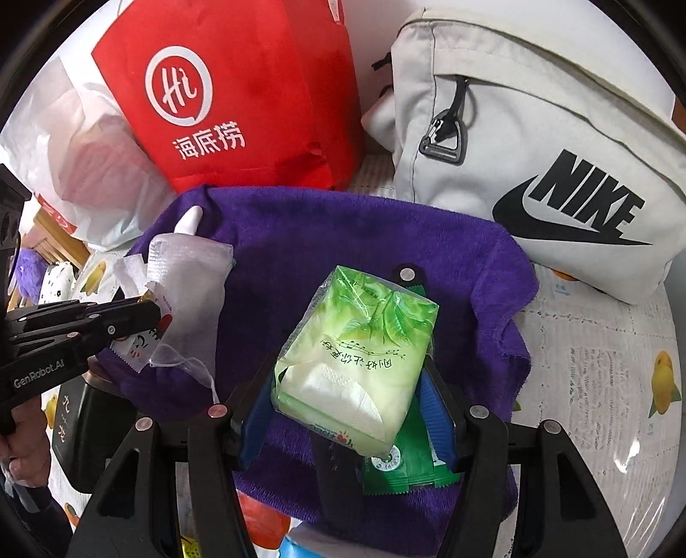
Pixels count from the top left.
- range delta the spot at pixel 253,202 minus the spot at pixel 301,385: 130mm
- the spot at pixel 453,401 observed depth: 82mm
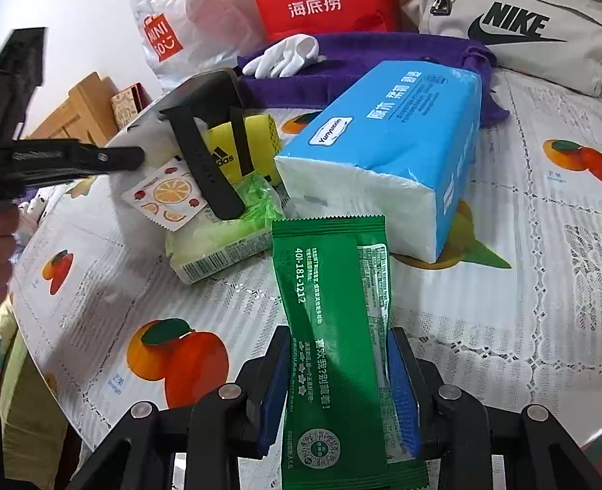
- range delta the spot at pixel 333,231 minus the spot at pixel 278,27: -303mm
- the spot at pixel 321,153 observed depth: 143mm
